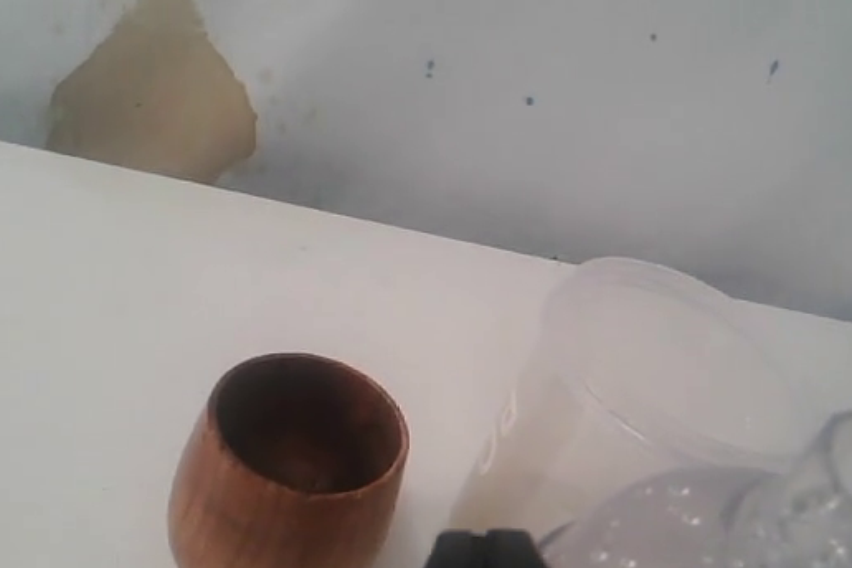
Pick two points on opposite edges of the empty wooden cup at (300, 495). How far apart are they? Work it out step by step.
Physical span ≈ 7.1 cm
Edge pixels: (183, 456), (389, 525)
Span in pixels = √((389 − 183)² + (525 − 456)²) = 217 px
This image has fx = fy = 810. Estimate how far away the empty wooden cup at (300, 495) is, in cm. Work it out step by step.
Distance = focal length × physical span ÷ span in pixels = 810 × 7.1 ÷ 217 = 26.5 cm
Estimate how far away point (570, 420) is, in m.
0.25
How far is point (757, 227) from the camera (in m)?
0.66
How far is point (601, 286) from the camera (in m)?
0.30
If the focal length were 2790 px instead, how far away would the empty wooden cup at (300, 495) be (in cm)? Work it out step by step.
Distance = focal length × physical span ÷ span in pixels = 2790 × 7.1 ÷ 217 = 91.3 cm
